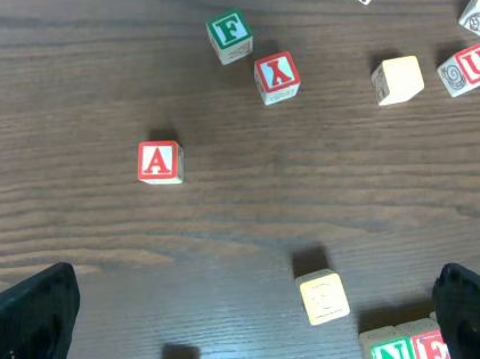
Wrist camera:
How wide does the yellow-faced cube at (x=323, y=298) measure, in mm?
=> 32 millimetres
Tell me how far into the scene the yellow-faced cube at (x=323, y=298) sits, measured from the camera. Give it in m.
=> 0.271 metres
